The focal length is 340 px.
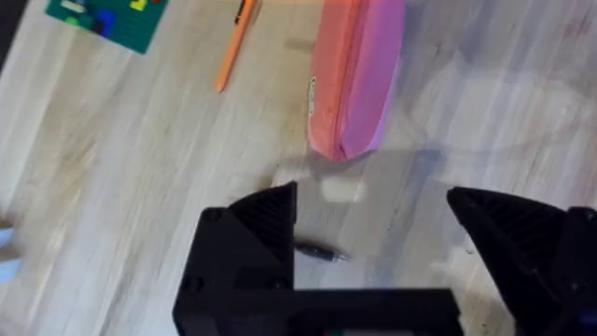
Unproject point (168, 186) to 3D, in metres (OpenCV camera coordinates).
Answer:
(-0.154, 0.018, 0.409)

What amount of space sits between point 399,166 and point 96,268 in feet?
1.251

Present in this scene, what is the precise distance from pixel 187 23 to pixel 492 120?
368 millimetres

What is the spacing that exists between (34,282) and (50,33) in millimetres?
324

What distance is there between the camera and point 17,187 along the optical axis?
17.43 inches

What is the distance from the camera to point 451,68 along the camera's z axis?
14.40 inches

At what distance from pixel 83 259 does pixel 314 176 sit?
0.305 metres

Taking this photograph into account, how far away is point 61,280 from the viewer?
42.4cm

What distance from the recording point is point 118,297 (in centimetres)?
41.0

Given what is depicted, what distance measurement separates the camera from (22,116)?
0.448 m

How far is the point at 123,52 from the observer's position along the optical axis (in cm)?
43.0

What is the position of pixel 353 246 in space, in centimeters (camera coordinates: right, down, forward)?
(6.2, 8.2, 37.1)

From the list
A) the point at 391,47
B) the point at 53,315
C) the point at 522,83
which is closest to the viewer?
the point at 391,47

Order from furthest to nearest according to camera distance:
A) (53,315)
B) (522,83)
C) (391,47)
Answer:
(53,315) → (522,83) → (391,47)

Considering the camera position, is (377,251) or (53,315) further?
(53,315)

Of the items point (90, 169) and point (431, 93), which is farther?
point (90, 169)

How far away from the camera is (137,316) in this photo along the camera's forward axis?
0.404 metres

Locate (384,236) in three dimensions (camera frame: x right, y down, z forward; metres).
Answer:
(0.096, 0.070, 0.366)

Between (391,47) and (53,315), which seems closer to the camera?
(391,47)

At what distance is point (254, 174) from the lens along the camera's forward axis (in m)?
0.393

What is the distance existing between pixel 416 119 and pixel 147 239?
341 millimetres

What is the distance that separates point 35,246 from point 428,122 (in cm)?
50.1

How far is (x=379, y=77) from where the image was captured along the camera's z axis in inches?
12.19
